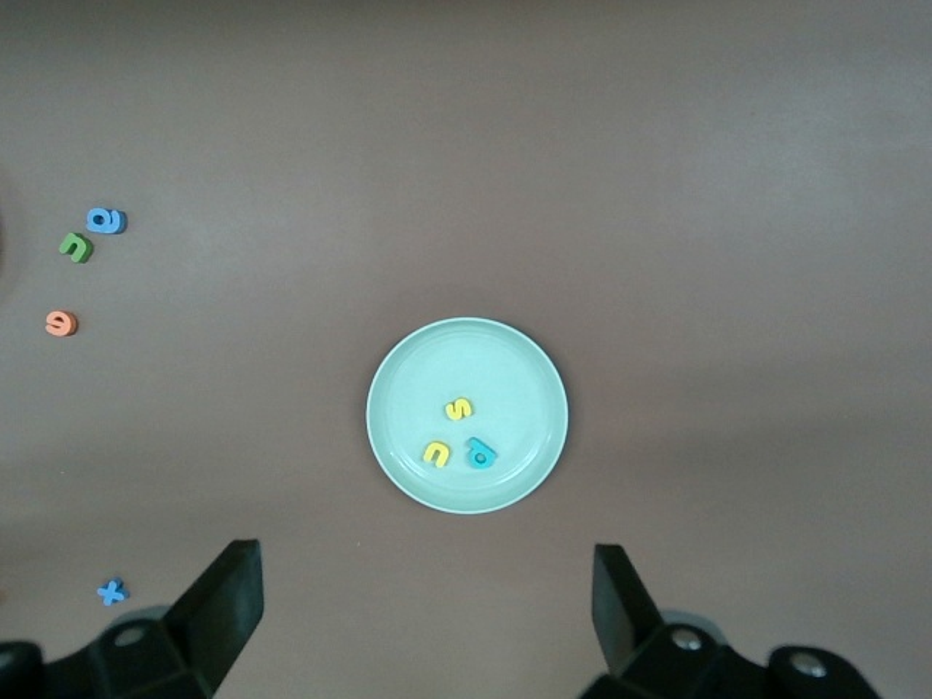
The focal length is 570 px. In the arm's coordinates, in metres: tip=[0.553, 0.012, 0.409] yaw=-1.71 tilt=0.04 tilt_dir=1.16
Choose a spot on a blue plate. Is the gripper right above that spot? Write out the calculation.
Blue plate: at (468, 411)
Spot straight below the gripper: (470, 368)
Error right in the picture ≈ -0.002 m
Error up in the picture ≈ -0.043 m
Picture right, in the arm's axes = (cos(yaw), sin(yaw)) = (cos(-1.71), sin(-1.71)) = (-0.139, -0.990)
Picture up, in the arm's axes = (-sin(yaw), cos(yaw)) = (0.990, -0.139)
Move = error right × picture right + error up × picture up = -0.002 × (-0.139, -0.990) + (-0.043) × (0.990, -0.139) = (-0.042, 0.008) m
Target = tip + move = (0.553, 0.012) + (-0.042, 0.008) = (0.511, 0.020) m
Distance to move = √((-0.042)² + 0.008²) = 0.043 m
Lined up (within 0.02 m)? 0.043 ≥ 0.02, so no
